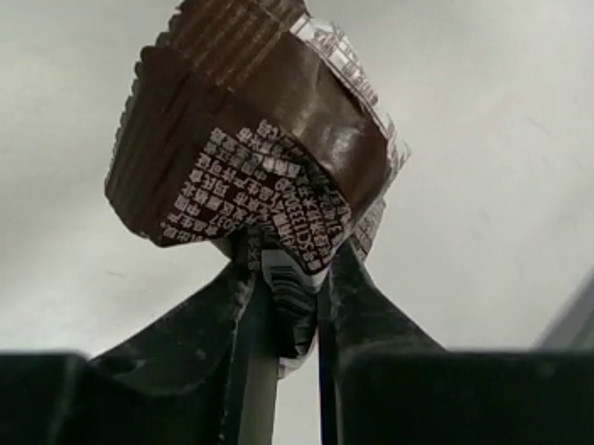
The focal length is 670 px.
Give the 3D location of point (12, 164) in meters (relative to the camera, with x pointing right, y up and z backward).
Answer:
(-0.109, 0.023, -0.257)

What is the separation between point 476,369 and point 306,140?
0.210 feet

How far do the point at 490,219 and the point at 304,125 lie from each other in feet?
1.264

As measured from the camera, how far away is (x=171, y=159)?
0.324 feet

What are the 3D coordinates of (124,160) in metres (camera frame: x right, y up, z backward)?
(-0.027, 0.010, -0.104)

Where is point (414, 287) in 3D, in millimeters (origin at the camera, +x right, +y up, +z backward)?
(70, -38, -398)

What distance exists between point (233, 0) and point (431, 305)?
33.4cm

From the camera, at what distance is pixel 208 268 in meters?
0.308

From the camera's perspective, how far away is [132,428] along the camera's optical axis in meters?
0.048

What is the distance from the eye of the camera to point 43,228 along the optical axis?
26.3 centimetres

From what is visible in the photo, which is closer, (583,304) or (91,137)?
(91,137)

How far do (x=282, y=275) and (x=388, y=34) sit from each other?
0.322 meters

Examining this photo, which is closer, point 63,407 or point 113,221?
point 63,407

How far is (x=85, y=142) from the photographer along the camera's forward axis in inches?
10.89

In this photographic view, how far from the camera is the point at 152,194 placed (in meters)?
0.102

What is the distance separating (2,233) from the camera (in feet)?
0.830

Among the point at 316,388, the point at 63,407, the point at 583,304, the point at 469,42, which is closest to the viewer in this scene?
the point at 63,407

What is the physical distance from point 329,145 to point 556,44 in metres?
0.524

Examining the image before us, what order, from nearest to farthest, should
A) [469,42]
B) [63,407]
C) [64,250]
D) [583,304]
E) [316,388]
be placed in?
[63,407] → [64,250] → [316,388] → [469,42] → [583,304]

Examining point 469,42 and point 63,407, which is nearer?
point 63,407

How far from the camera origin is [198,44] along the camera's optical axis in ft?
0.312

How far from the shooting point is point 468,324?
1.406 feet

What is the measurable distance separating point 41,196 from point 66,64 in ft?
0.185
